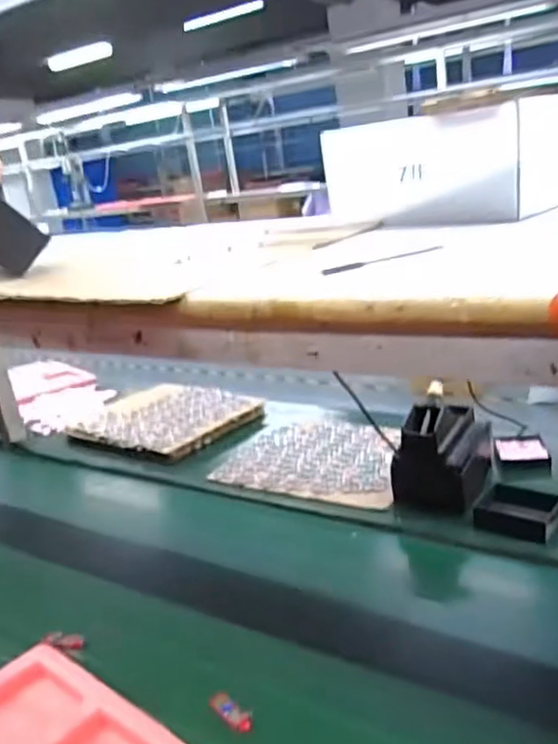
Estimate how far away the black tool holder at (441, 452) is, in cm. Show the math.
Opposite edges: (443, 404), (443, 514)
Real size ≈ 17.0 cm
Apparent size = 514 − 404 = 110 px
Focal length ≈ 610 px
Depth = focal length × real size / apparent size = 610 × 17.0 / 110 = 94.3 cm
